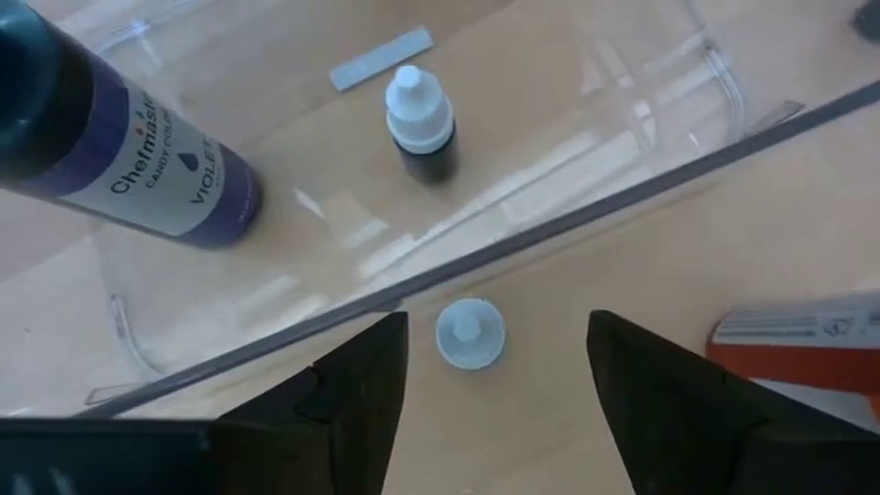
[request] Working left-to-right across the frame, which of the small bottle at pixel (420, 116) and the purple-capped bottle at pixel (102, 153) gets handled last, the purple-capped bottle at pixel (102, 153) or the small bottle at pixel (420, 116)?
[reply] The small bottle
[request] When pixel columns are numbered from the left, which object has the smaller column index, the small bottle at pixel (420, 116) or the purple-capped bottle at pixel (102, 153)?
[reply] The purple-capped bottle
